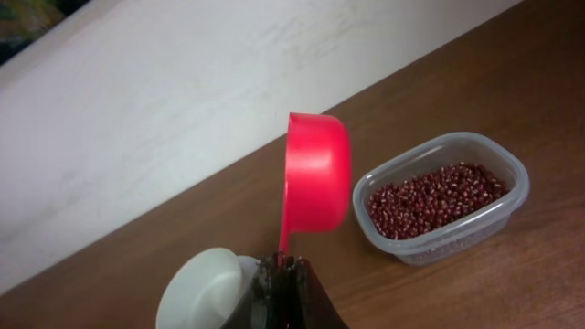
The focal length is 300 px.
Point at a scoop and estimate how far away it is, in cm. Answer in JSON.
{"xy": [317, 169], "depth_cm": 10.6}
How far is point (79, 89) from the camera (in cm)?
55.4
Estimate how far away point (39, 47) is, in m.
0.511
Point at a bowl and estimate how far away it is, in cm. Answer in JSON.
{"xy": [455, 147], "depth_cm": 34.2}
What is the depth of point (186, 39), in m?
0.537
